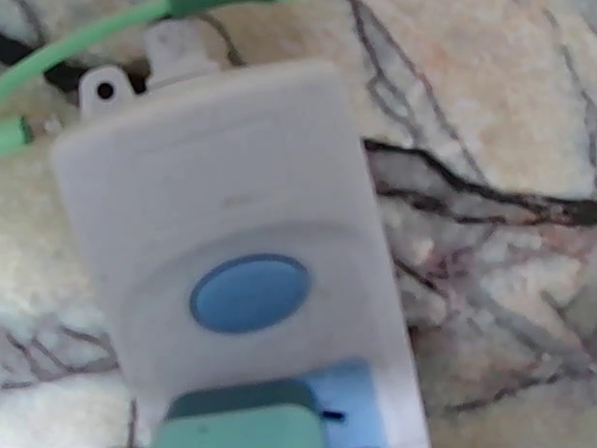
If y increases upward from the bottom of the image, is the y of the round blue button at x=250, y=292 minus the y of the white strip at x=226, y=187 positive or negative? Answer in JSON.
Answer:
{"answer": "negative"}
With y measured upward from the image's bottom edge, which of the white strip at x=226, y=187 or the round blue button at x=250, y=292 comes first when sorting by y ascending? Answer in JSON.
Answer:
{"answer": "the round blue button"}
